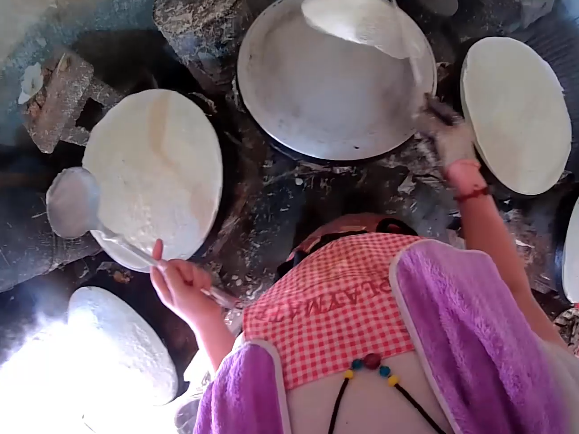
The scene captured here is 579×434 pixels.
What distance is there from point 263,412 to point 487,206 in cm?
38.3

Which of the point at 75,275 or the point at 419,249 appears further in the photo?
the point at 75,275

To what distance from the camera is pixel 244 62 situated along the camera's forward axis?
45.4 cm

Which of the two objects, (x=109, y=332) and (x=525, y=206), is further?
(x=525, y=206)

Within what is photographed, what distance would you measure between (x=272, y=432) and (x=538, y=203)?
0.875 metres

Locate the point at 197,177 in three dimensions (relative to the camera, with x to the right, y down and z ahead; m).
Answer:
(-0.172, -0.071, 0.487)

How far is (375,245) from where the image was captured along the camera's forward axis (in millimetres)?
325

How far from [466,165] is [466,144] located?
35 mm

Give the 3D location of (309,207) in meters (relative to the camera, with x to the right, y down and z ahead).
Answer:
(0.094, -0.045, 1.320)

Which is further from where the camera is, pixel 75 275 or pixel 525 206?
pixel 75 275

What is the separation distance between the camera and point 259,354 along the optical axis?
0.237 meters

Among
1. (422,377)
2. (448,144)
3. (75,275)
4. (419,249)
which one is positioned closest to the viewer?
(422,377)

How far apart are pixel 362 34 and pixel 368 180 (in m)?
0.886

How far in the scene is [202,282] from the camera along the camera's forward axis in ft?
1.272

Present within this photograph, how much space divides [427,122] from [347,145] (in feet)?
0.482

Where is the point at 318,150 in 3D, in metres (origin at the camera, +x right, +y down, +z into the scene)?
(0.050, -0.117, 0.470)

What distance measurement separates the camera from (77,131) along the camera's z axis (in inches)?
22.23

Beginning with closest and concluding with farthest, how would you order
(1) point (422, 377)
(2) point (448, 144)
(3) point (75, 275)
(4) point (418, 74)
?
(1) point (422, 377), (2) point (448, 144), (4) point (418, 74), (3) point (75, 275)

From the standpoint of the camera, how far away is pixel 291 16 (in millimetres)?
434

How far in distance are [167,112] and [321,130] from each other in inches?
12.14

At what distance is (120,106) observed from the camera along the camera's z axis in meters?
0.488

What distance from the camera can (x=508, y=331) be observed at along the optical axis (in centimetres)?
14.6

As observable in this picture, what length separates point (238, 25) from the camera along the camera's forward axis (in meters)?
0.631
